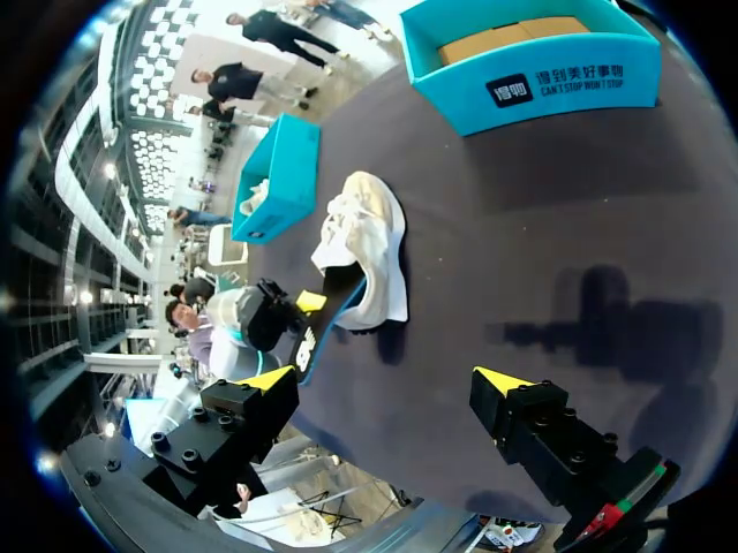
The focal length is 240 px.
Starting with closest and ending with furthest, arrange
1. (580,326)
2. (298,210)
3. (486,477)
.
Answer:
(580,326) → (486,477) → (298,210)

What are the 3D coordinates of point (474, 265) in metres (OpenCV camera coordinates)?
(0.123, -0.024, 0.318)

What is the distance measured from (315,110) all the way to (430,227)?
3006mm

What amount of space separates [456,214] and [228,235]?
2.608m

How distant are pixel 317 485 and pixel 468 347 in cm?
293.0

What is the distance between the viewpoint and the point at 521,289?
0.273 metres

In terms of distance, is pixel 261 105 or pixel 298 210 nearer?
pixel 298 210

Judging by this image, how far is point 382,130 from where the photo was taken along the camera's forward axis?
1.477 feet

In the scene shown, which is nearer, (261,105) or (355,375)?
(355,375)

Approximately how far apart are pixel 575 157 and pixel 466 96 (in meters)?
0.167

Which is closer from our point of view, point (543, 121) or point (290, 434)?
point (543, 121)

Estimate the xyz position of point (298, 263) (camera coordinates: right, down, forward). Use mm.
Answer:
(-239, -55, 637)

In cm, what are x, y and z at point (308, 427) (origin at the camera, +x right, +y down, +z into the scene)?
(-22.5, 42.7, 59.8)

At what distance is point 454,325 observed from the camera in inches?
13.16

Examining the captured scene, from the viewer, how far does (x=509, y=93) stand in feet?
0.695

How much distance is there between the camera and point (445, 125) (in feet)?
1.144

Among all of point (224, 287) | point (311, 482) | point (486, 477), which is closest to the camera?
point (486, 477)

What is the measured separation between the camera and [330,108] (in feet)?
6.955

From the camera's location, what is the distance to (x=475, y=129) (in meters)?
0.302

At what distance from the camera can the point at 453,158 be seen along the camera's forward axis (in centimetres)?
34.1

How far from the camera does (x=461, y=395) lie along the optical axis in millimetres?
317

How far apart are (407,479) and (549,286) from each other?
43.2 centimetres

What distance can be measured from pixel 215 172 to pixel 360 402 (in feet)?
24.287
